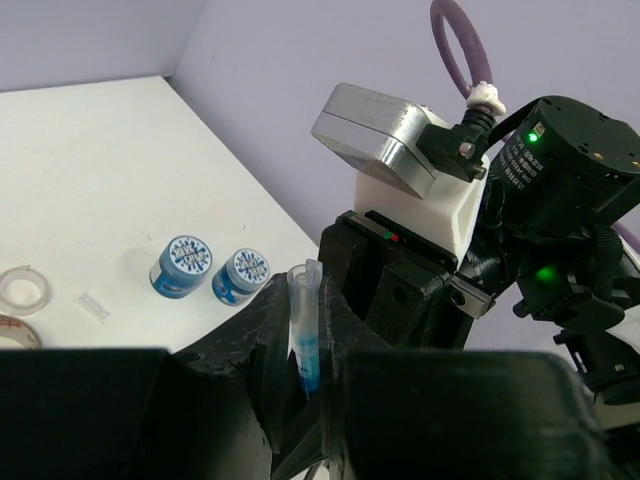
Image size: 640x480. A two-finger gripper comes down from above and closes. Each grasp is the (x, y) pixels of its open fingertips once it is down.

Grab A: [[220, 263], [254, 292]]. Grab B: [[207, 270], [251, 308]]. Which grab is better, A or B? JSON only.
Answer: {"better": "A", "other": "slips"}

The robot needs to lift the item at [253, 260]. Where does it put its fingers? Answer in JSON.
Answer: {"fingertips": [[222, 257], [258, 292]]}

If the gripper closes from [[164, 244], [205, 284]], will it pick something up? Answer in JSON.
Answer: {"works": true}

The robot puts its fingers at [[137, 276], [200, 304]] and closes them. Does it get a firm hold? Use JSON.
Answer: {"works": false, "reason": "slips"}

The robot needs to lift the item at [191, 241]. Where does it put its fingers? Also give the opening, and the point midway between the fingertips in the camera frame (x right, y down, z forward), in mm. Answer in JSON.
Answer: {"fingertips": [[155, 248], [206, 284]], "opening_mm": 85, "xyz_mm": [-193, 32, 545]}

